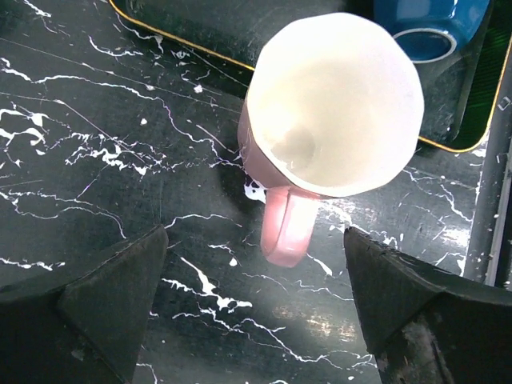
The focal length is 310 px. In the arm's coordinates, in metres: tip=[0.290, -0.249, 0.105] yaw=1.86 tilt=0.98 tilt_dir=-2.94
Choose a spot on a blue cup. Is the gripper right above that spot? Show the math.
Blue cup: pixel (429, 28)
Where the gripper would land: (237, 233)
Error right in the picture ≈ 0.121 m
Error up in the picture ≈ 0.138 m
Picture right, in the arm's axes = (cos(yaw), sin(yaw)) = (cos(1.86), sin(1.86)) = (-0.285, 0.958)
Picture up, in the arm's axes = (-sin(yaw), cos(yaw)) = (-0.958, -0.285)
Move = error right × picture right + error up × picture up = 0.121 × (-0.285, 0.958) + 0.138 × (-0.958, -0.285) = (-0.167, 0.077) m
Goal = tip + move = (0.290, -0.249) + (-0.167, 0.077) = (0.123, -0.172) m
Length of the move = √((-0.167)² + 0.077²) = 0.184 m
Lined up (within 0.02 m)? 0.184 ≥ 0.02, so no
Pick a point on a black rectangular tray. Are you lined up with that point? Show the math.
Black rectangular tray: pixel (230, 30)
Where the gripper would land: (237, 233)
Error right in the picture ≈ -0.010 m
Error up in the picture ≈ 0.160 m
Picture right, in the arm's axes = (cos(yaw), sin(yaw)) = (cos(1.86), sin(1.86)) = (-0.285, 0.958)
Picture up, in the arm's axes = (-sin(yaw), cos(yaw)) = (-0.958, -0.285)
Move = error right × picture right + error up × picture up = -0.010 × (-0.285, 0.958) + 0.160 × (-0.958, -0.285) = (-0.150, -0.055) m
Goal = tip + move = (0.290, -0.249) + (-0.150, -0.055) = (0.140, -0.304) m
Length of the move = √((-0.150)² + (-0.055)²) = 0.160 m
Lined up (within 0.02 m)? 0.160 ≥ 0.02, so no
